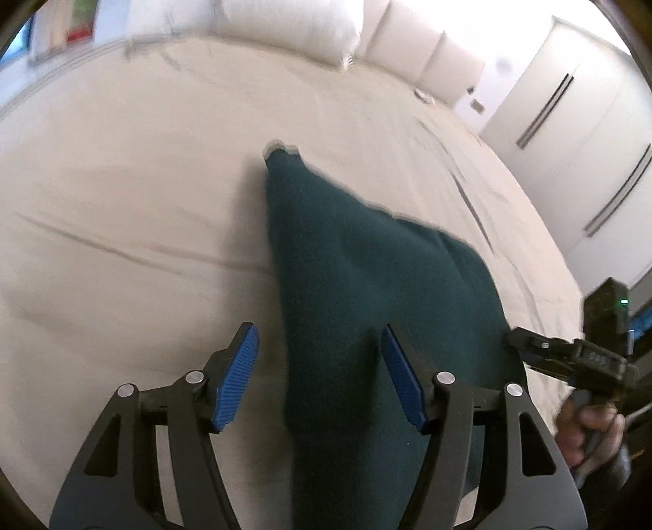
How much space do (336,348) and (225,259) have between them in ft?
0.29

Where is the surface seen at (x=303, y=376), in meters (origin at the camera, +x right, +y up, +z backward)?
(-0.007, -0.052, -0.109)

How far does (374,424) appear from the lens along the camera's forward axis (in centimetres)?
10.1

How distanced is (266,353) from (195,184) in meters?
0.14

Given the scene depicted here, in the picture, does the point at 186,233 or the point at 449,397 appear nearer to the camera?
the point at 449,397

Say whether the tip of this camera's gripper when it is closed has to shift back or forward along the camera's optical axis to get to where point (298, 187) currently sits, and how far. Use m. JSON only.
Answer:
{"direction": "forward", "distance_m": 0.037}

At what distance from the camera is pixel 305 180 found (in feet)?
0.57

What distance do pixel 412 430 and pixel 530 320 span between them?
1.130 ft

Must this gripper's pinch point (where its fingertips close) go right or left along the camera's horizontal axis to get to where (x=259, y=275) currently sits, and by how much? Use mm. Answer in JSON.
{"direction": "left", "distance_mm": 37}

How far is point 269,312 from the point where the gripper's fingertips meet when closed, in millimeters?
35

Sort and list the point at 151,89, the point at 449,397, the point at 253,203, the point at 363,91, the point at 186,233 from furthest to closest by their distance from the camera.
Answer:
1. the point at 363,91
2. the point at 151,89
3. the point at 253,203
4. the point at 186,233
5. the point at 449,397

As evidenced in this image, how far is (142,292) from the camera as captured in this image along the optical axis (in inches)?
4.72

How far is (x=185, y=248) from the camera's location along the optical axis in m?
0.15

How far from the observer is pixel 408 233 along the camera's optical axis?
19.4 cm

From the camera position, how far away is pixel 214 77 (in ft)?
1.12

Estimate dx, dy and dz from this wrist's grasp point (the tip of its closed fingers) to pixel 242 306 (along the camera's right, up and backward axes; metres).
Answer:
(-0.044, 0.010, -0.012)

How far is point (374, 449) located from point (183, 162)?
24.8 cm

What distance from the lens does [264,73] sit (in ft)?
1.44

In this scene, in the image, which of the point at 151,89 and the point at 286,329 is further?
the point at 151,89

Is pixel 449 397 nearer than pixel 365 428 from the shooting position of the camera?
Yes

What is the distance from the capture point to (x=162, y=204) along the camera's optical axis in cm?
15.7

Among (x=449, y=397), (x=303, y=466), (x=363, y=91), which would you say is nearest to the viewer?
(x=449, y=397)

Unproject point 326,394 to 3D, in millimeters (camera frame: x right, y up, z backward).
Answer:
(4, -59, -104)

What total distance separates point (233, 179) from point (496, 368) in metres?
0.28

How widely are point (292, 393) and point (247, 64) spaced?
0.66m

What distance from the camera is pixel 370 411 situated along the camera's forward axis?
10.4 cm

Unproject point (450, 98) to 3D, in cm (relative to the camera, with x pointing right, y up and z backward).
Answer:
(103.8, 130.8, -147.6)
